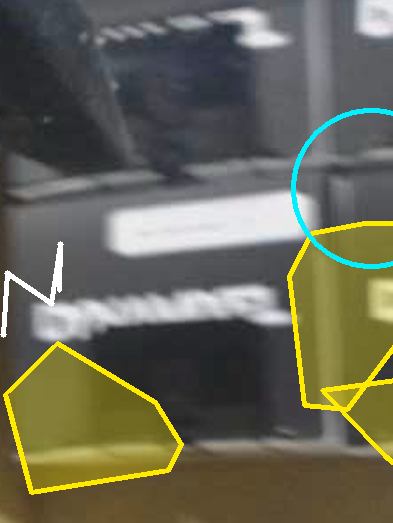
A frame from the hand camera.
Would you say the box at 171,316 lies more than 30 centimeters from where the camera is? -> nope
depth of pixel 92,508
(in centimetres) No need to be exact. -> roughly 25 centimeters
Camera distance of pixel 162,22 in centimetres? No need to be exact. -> roughly 21 centimeters
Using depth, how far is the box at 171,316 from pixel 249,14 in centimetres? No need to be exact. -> roughly 6 centimeters
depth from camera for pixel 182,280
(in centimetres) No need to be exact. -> roughly 20 centimeters
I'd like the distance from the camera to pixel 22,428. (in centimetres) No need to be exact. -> roughly 21 centimeters
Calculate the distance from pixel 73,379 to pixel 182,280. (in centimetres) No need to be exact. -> roughly 3 centimeters
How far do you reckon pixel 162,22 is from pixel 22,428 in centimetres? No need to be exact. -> roughly 8 centimeters
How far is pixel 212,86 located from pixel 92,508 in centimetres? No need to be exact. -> roughly 10 centimeters
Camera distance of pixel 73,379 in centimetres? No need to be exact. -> roughly 21 centimeters
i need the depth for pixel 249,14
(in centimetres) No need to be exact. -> roughly 21 centimeters
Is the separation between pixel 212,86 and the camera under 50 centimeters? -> yep
